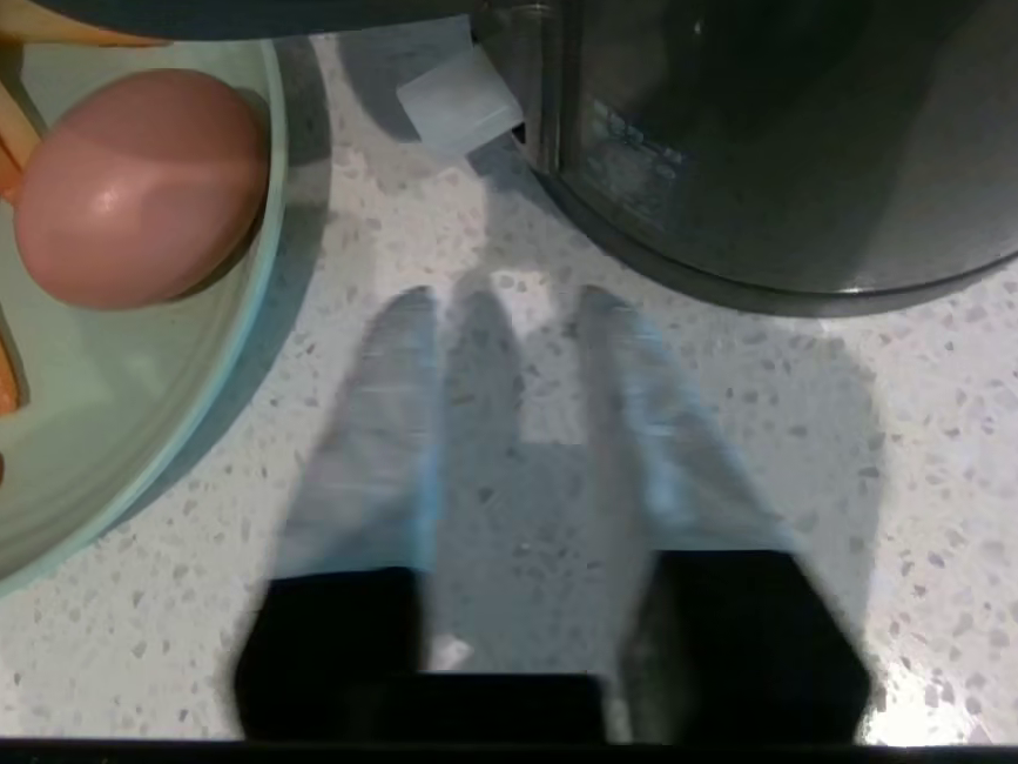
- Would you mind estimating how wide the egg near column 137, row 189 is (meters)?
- 0.054 meters
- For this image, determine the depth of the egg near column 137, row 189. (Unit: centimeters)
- 16.0 centimeters
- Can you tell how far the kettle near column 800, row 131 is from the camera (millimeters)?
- 102 millimeters
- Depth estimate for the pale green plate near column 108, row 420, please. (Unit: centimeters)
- 18.6 centimeters
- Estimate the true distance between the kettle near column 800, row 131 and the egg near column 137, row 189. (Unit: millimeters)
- 126 millimeters
